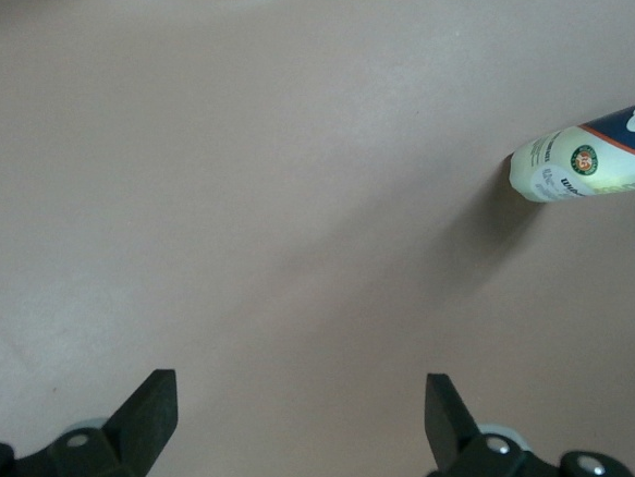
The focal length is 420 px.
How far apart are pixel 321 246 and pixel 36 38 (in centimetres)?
34.2

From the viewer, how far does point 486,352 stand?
491 mm

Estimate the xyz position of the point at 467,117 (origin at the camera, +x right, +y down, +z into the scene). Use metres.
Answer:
(0.177, -0.143, 0.489)

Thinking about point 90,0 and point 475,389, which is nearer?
point 90,0

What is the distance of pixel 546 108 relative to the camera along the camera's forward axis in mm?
509

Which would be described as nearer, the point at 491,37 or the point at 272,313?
the point at 272,313

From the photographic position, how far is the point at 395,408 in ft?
1.540

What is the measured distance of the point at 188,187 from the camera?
431mm

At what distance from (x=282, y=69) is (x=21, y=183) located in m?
0.279

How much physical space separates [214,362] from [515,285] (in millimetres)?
356

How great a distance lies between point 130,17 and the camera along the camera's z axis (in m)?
0.422

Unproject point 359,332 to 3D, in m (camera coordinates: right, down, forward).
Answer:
(0.047, 0.103, 0.463)

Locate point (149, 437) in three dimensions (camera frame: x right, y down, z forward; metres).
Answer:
(-0.051, 0.061, 0.130)

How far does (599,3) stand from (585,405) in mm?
510

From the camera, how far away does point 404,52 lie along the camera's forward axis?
476 mm

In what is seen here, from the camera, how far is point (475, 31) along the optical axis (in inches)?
19.40

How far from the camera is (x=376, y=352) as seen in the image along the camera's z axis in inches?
18.34

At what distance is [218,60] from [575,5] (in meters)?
0.449

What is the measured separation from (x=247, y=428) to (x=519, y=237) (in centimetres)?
37.7

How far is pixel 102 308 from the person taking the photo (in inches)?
16.36
